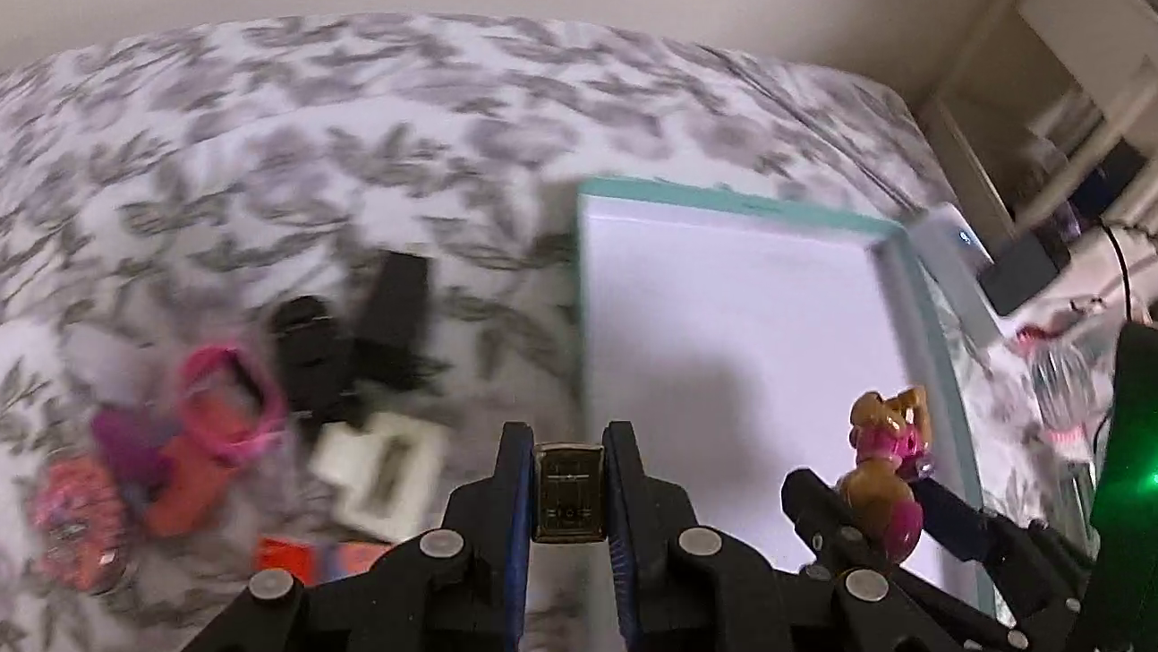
> Between the cream clip and the toy dog, which has the smaller pixel column number, counting from the image's left edge: the toy dog or the cream clip?
the cream clip
> Going from the top of the image toward the bottom, which do you get to later: the toy dog or the black toy car?
the toy dog
> If a detector's box slid from the toy dog onto the black charger by mistake, did it slide right or left?
left
